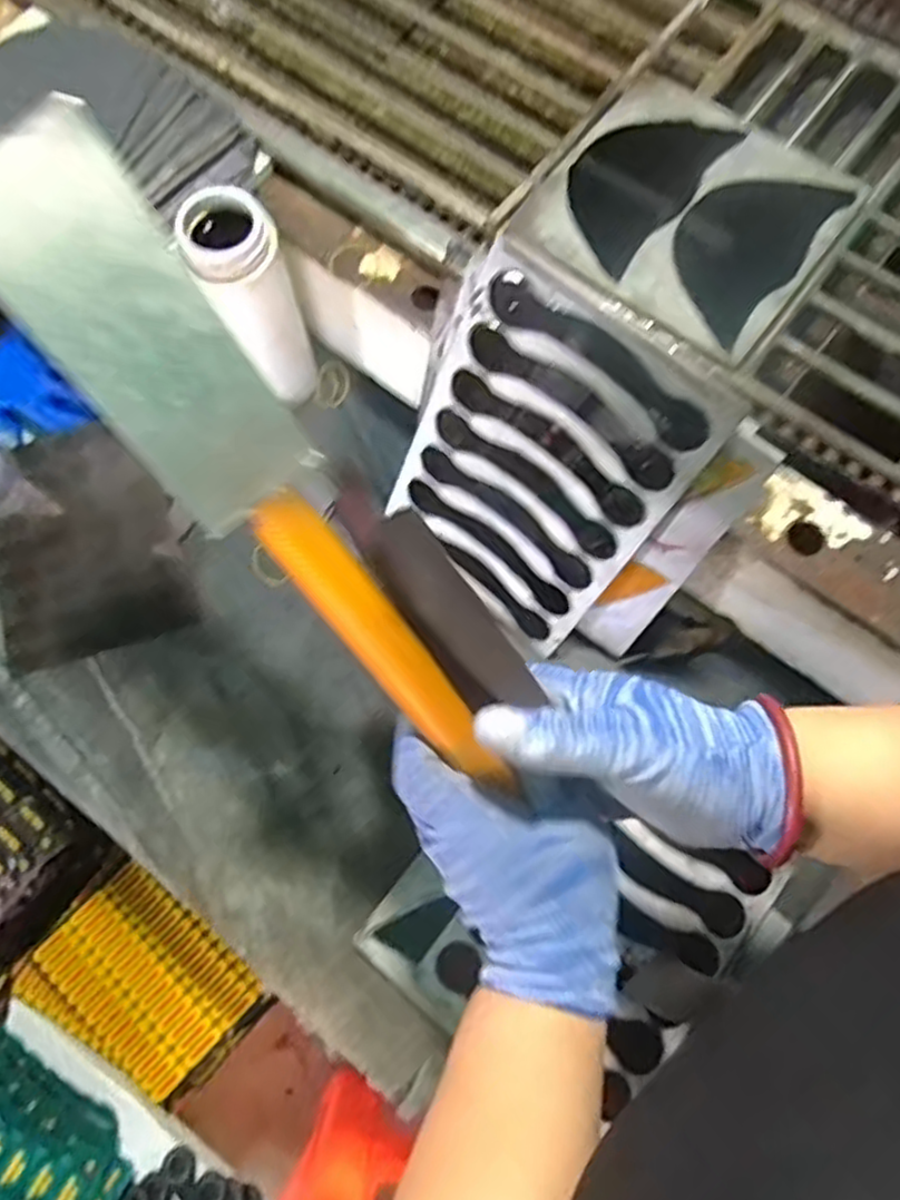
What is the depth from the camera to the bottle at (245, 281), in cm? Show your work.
Opposite edges: (197, 190), (310, 397)
Real size across the view ≈ 16.9 cm
Apparent size = √((310 - 197)² + (397 - 190)²) = 236 px
Focal length ≈ 780 px
Distance = focal length × real size / apparent size = 780 × 16.9 / 236 = 55.9 cm
